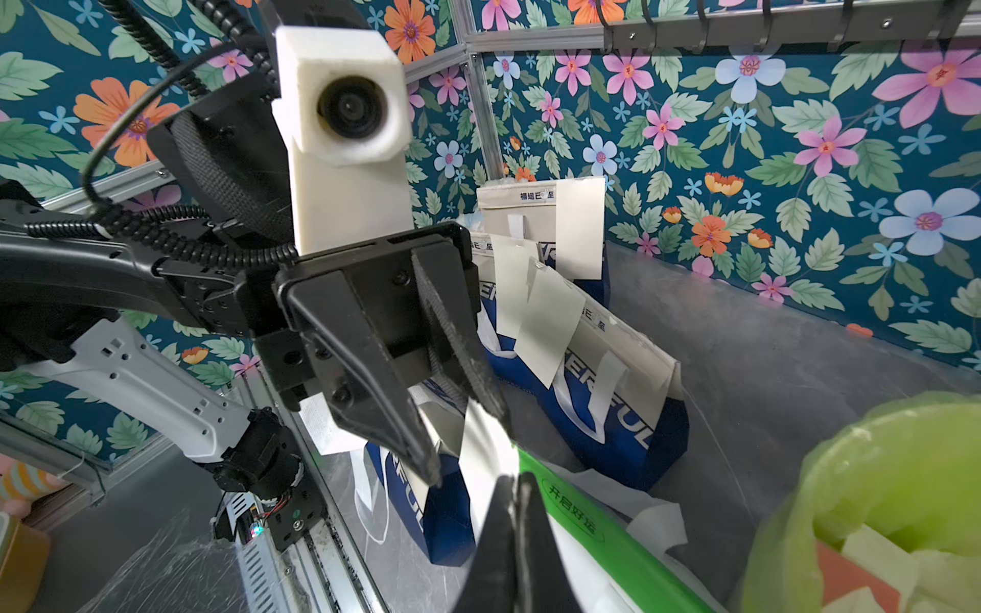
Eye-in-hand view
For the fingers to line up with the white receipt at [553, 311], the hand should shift 50 millimeters right.
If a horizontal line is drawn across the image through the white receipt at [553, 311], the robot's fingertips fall below it.
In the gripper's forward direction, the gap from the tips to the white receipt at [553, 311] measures 275 millimeters.
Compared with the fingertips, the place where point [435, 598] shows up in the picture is lower.
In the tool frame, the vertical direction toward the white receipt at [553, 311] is down.
